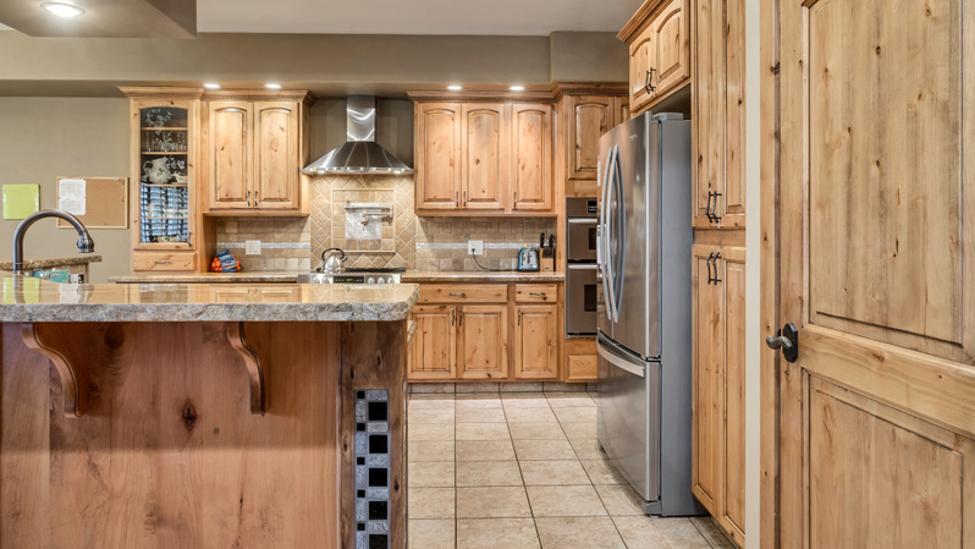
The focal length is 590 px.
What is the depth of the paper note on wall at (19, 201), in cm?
489.8
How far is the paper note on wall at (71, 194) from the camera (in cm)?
496.1
